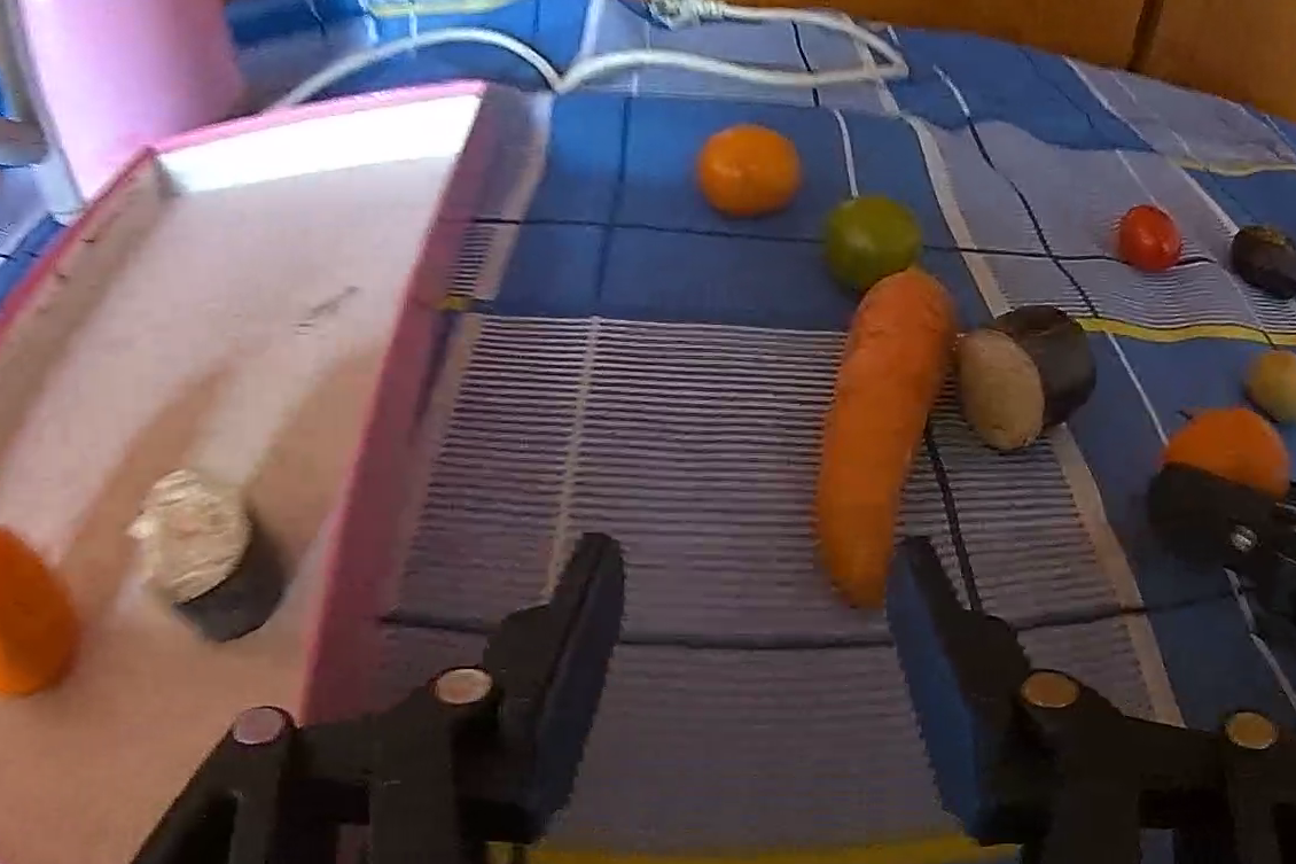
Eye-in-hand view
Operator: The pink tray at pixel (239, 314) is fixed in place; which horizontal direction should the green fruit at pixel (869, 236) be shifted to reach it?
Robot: Left
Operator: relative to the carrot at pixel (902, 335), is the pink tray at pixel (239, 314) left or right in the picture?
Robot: Left
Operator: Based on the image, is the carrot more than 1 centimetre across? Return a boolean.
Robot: True
